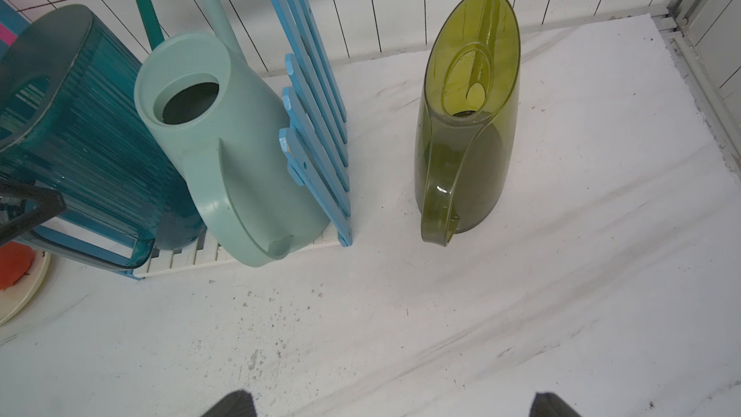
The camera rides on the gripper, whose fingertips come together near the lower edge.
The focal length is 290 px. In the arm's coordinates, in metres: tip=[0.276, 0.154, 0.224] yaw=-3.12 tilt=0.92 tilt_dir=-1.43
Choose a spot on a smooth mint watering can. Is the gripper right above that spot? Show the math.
Smooth mint watering can: pixel (212, 113)
Where the gripper would land: (428, 397)
Gap right in the image ≈ -0.140 m
Gap up in the image ≈ 0.172 m
Image right, in the arm's axes = (cos(yaw), sin(yaw)) = (cos(-3.12), sin(-3.12)) = (-1.000, -0.022)
Image up, in the arm's axes = (-sin(yaw), cos(yaw)) = (0.022, -1.000)
Move = gap right × image right + gap up × image up = -0.140 × (-1.000, -0.022) + 0.172 × (0.022, -1.000) = (0.144, -0.169) m
Target = tip + move = (0.276, 0.154) + (0.144, -0.169) = (0.420, -0.015) m
Distance to move = √(0.144² + (-0.169)²) = 0.222 m
Lined up (within 0.02 m)? 0.222 ≥ 0.02, so no
